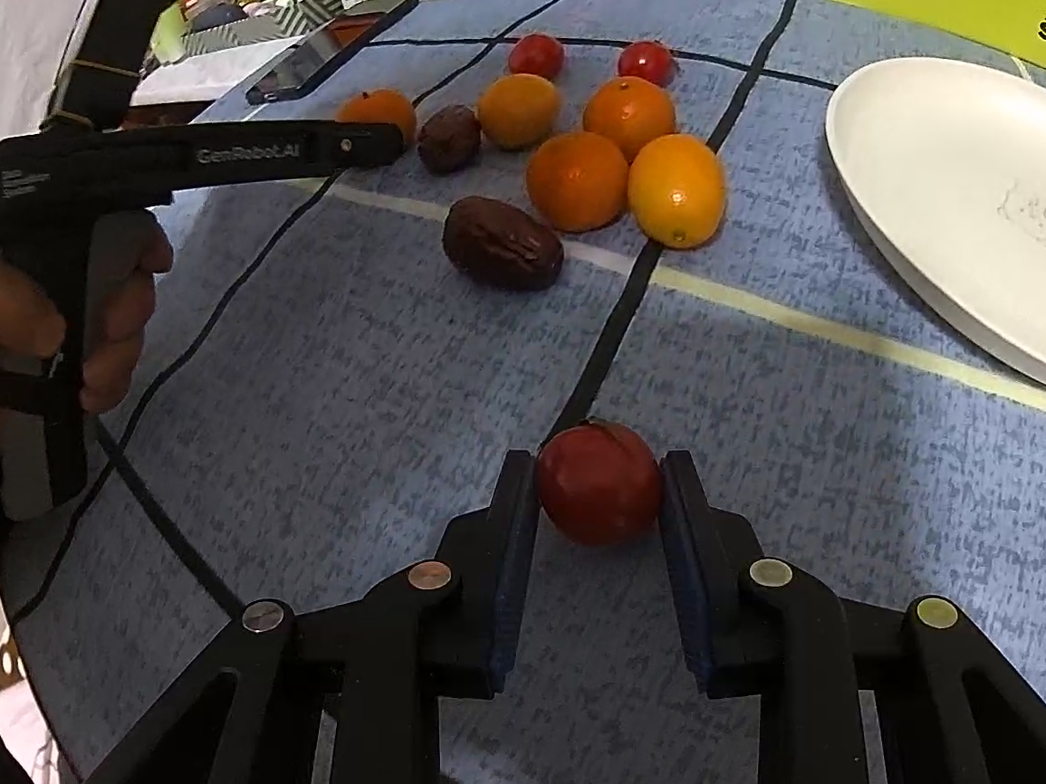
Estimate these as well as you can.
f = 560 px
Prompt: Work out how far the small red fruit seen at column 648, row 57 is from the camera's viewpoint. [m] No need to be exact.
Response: Roughly 0.24 m.

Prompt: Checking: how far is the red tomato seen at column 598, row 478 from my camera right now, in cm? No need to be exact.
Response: Around 11 cm.

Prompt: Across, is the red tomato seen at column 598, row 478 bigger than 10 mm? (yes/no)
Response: yes

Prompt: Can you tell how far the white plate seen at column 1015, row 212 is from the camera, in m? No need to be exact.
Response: Roughly 0.17 m.

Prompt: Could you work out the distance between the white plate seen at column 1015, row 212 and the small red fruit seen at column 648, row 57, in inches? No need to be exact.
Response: Close to 7 in.

